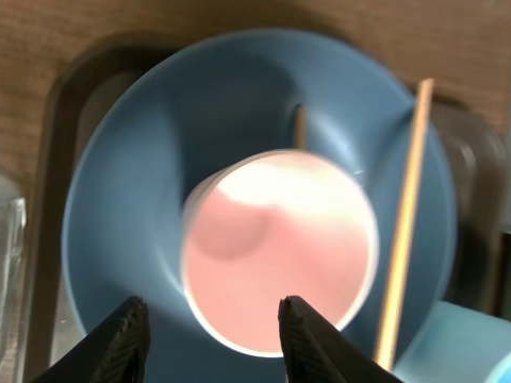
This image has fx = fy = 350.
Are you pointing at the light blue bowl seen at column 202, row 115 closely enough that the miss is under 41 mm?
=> Yes.
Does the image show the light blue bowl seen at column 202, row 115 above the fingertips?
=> Yes.
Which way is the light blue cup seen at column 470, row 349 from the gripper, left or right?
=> Right.
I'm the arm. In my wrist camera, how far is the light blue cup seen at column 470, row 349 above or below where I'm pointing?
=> Down: 76 mm.
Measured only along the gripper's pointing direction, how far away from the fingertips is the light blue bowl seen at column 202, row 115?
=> 121 mm.
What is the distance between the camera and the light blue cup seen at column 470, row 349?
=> 173 mm.
